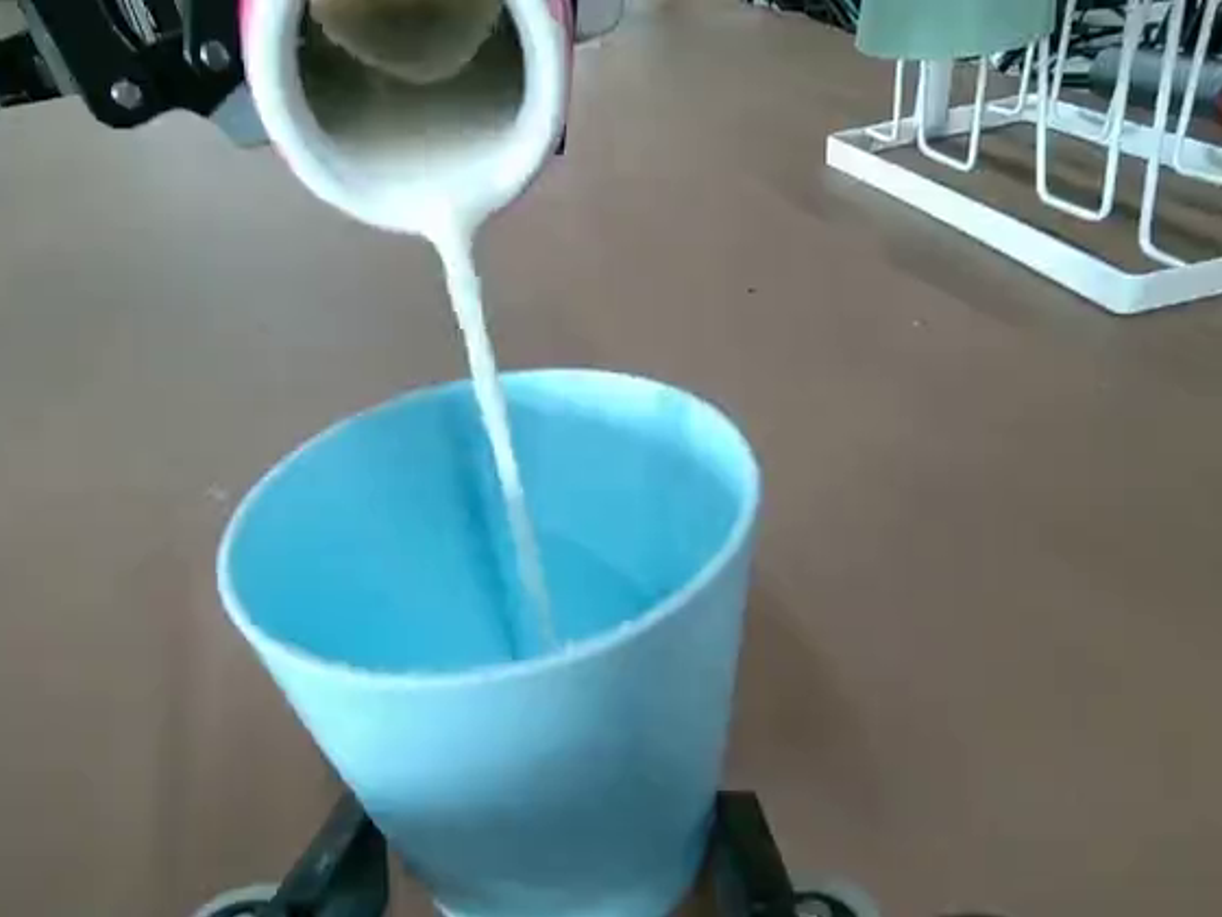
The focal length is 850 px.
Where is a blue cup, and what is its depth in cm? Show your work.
Pixel: (539, 780)
Endpoints: (344, 778), (758, 492)
Size in the image = √((758 − 344)² + (778 − 492)²) = 503 px
Physical size ≈ 6.8 cm
Depth = focal length × physical size ÷ size in the image = 850 × 6.8 ÷ 503 = 11.5 cm
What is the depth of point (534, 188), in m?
0.508
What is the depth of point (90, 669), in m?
0.225
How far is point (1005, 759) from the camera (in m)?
0.173
